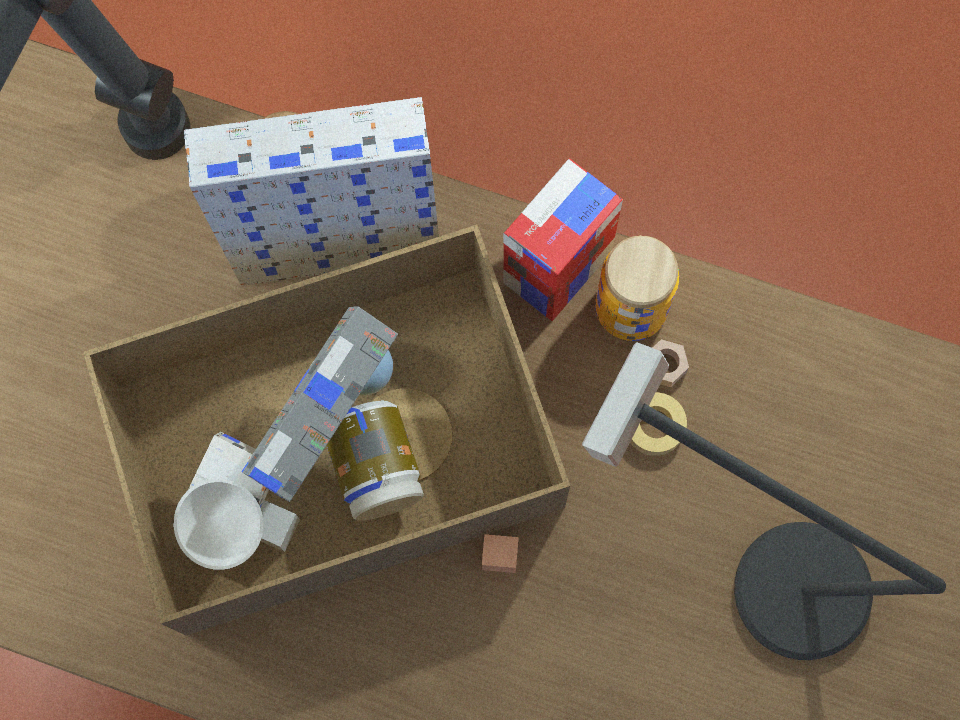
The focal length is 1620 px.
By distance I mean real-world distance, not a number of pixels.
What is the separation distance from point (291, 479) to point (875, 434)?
56.8cm

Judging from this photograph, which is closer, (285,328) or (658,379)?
(658,379)

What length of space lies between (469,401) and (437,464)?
2.77 inches

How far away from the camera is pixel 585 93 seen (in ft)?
7.995

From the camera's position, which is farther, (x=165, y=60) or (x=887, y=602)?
(x=165, y=60)

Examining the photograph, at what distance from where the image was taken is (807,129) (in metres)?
2.418

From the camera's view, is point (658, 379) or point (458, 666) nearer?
point (658, 379)

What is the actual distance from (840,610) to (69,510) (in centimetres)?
74.0

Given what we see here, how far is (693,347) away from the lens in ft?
5.249

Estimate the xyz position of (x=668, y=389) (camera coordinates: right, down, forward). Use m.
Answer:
(0.185, 0.029, 1.589)

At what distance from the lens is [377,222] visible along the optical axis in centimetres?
150.0

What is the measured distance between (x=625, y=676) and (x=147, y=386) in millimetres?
541

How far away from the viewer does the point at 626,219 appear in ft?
7.827

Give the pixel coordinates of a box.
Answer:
[560, 239]

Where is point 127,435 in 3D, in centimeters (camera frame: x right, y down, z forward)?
(-33.6, 7.2, 154.6)

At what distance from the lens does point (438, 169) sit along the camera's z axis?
94.84 inches

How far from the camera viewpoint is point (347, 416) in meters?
1.503

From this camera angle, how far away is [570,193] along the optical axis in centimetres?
147.9
